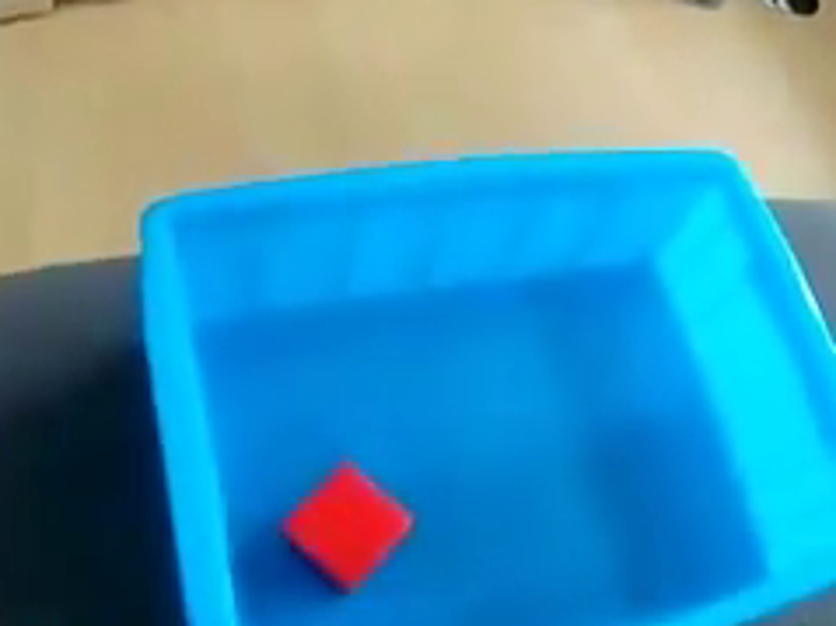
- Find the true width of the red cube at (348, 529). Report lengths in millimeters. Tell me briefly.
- For the red cube at (348, 529), the width is 32mm.
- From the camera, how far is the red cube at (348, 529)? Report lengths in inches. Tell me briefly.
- Relative to the camera, the red cube at (348, 529) sits at a depth of 8.8in.
